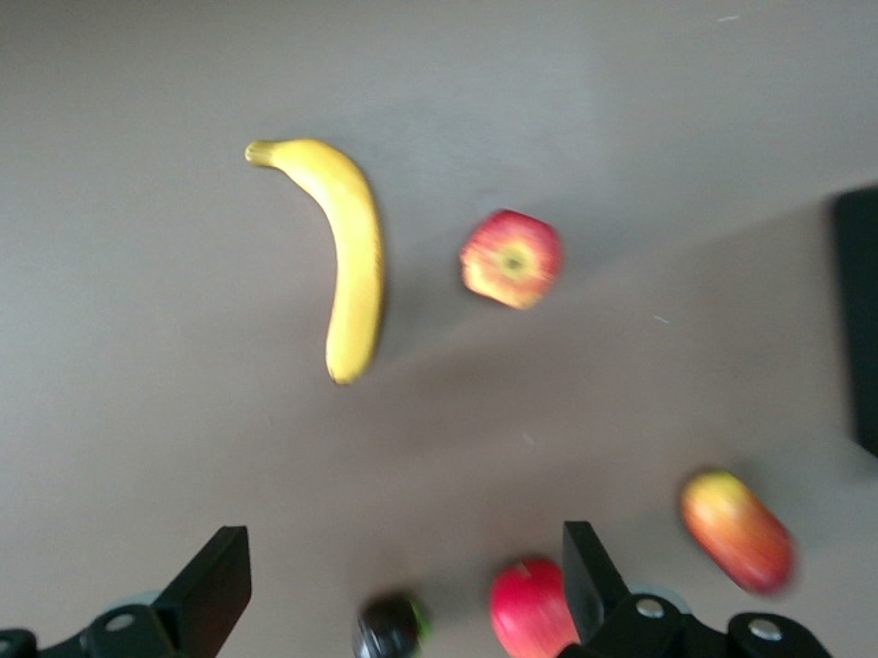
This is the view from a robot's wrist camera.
**Question:** Based on the wrist camera, what up or down move of the end effector aligns it with the banana at <318, 167>?
**Answer:** About 16.2 cm up.

**Question:** Along the approach vector, what's the offset from the TCP to the banana at <318, 167>?
**Answer:** Close to 23.1 cm.

**Question:** Guess how far the red apple at <513, 254> is from the lens.
**Answer:** Close to 36.1 cm.

